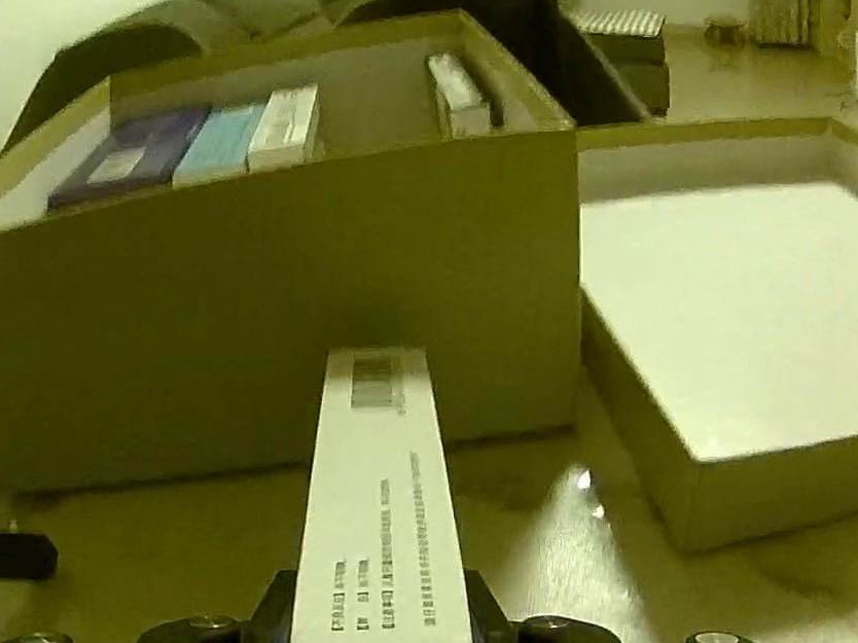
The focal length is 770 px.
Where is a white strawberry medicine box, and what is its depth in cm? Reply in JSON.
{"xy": [380, 618], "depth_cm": 10.9}
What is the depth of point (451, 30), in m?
0.46
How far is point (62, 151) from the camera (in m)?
0.39
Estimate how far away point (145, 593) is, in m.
0.25
